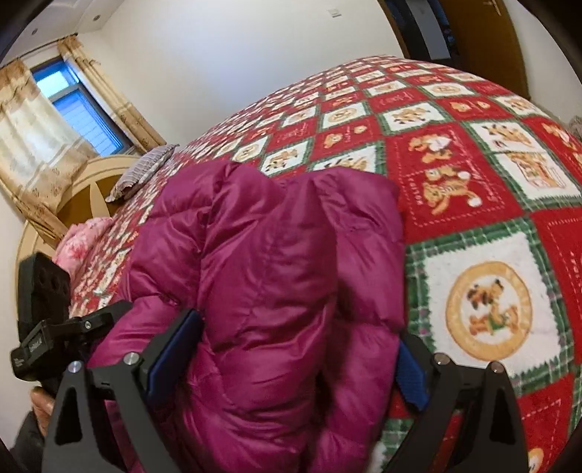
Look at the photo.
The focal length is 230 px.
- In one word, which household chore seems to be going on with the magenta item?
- Folding
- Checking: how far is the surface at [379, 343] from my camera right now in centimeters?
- Approx. 8.1 centimeters.
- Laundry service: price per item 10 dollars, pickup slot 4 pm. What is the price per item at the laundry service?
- The price per item is 10 dollars.
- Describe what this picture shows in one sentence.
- A bunched-up magenta puffy garment sits between black gripper fingers on a bed covered with a red patchwork quilt decorated with teddy bears.
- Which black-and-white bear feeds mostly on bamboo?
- The giant panda
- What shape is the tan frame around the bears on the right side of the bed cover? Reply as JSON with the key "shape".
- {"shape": "circle"}
